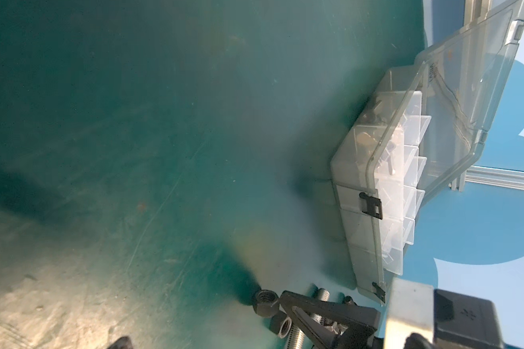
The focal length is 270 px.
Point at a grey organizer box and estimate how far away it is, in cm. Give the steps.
Position in the image: (415, 138)
Edge pixels: (348, 247), (503, 3)
Apparent span = sqrt((503 - 348)^2 + (247 - 3)^2) = 289 px
Actual span ≈ 38.0 cm
Depth = focal length * actual span / apparent span = 270 * 38.0 / 289 = 35.5 cm
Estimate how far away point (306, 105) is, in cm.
23.0
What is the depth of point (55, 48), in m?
0.097
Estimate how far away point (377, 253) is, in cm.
34.1
